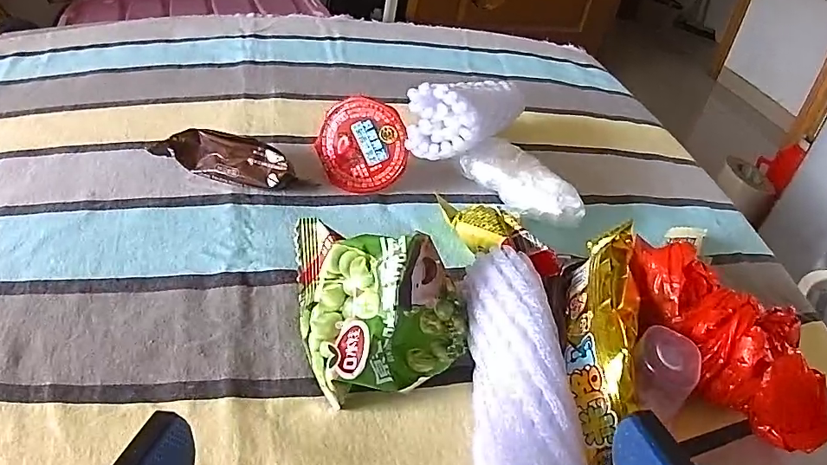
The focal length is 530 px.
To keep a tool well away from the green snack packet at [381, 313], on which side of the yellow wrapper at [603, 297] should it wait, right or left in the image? right
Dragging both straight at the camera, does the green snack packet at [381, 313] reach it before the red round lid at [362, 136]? yes
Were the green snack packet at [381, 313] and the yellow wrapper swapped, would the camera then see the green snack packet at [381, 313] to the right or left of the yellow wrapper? right
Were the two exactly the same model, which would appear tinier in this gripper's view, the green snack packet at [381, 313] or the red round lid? the red round lid
